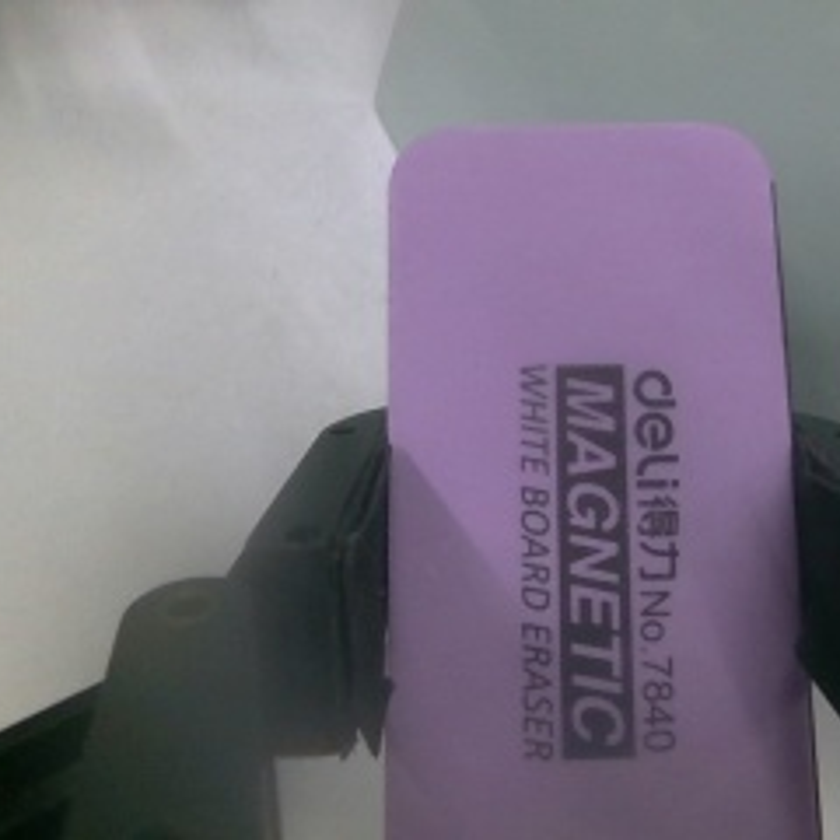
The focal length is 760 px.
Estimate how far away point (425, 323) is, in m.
0.09
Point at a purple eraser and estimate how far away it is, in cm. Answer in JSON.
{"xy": [603, 708], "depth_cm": 8.5}
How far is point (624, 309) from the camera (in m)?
0.09
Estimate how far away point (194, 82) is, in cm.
27.5
